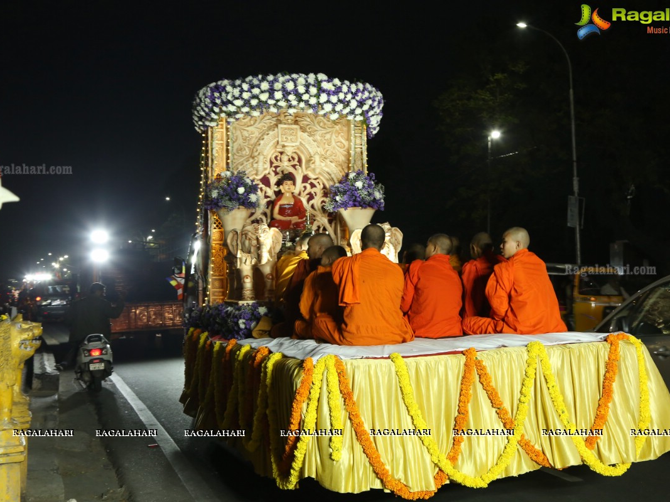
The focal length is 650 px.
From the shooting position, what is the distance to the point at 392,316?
5.48 meters

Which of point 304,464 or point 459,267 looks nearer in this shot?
point 304,464

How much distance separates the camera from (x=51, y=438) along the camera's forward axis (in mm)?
7138

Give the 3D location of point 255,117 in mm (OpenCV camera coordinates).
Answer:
(-1145, -1933, 9450)

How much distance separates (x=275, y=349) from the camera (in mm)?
5517

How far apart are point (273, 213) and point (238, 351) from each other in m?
3.66

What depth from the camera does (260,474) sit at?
17.3ft

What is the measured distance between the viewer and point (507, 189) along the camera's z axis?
25228mm

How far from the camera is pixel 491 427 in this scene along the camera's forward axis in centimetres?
498

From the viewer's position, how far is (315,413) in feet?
14.7

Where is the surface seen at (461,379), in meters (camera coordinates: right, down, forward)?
(0.96, 0.97, 4.89)

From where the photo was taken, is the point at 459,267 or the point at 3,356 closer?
the point at 3,356

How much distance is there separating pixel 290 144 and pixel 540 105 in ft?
47.2

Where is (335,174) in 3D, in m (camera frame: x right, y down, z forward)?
(0.00, -1.15, 9.81)

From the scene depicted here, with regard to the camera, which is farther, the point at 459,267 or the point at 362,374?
the point at 459,267

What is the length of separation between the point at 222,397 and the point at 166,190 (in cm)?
6846

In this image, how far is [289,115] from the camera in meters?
9.60

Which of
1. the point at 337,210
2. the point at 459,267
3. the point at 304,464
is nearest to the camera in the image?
the point at 304,464

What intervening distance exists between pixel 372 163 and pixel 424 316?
92.9 ft

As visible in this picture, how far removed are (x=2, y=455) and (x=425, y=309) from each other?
372 centimetres

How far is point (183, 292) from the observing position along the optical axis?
15.6 meters

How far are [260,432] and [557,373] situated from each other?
246 cm

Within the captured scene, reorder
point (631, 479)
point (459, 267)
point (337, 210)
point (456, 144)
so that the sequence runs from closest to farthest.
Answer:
point (631, 479) < point (459, 267) < point (337, 210) < point (456, 144)
